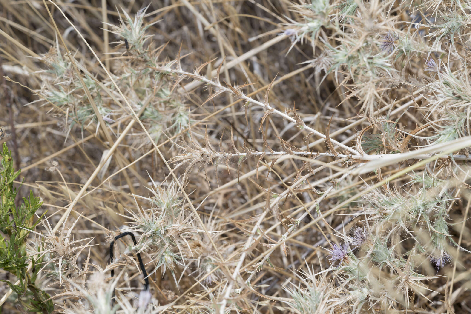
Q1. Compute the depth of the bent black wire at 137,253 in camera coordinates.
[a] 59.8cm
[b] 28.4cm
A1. a

